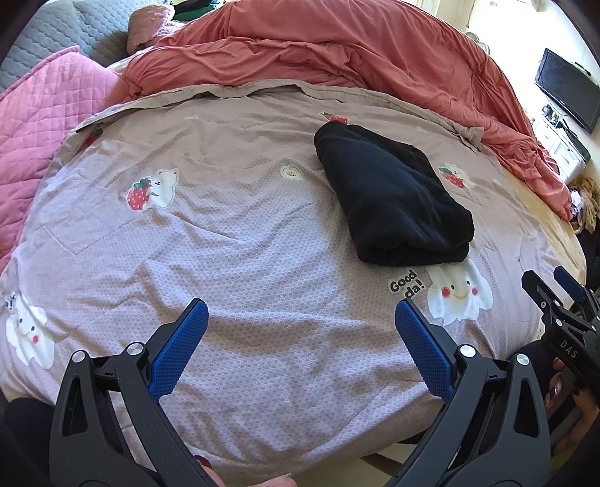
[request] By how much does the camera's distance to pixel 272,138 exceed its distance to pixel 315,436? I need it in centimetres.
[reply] around 24.2 centimetres
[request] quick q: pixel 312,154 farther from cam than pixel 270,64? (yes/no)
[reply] no
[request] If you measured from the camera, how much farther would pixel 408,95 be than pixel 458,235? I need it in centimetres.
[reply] around 28.8 centimetres
